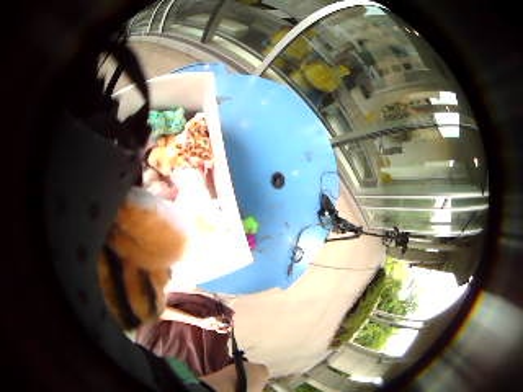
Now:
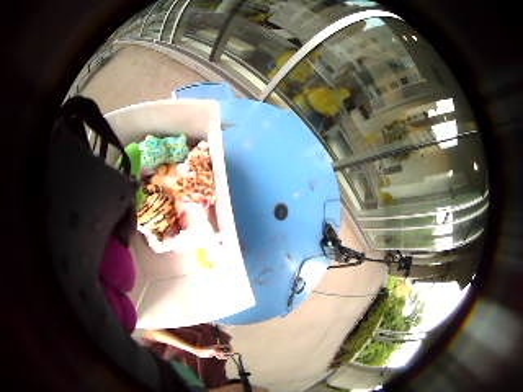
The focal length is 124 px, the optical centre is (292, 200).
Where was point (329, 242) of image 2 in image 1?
[326, 212]
